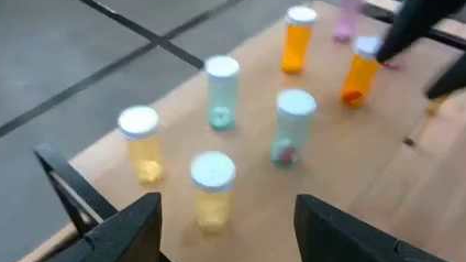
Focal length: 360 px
**If the robot finishes with the yellow medicine bottle seen at (137, 120) and moves on to the white cap seen at (213, 170), is its sideways motion in the image to the left or right?**
right

**Claim one: the yellow medicine bottle seen at (137, 120) sits left of the white cap seen at (213, 170). Claim two: the yellow medicine bottle seen at (137, 120) sits right of the white cap seen at (213, 170). Which claim is true, the first claim or the second claim?**
the first claim

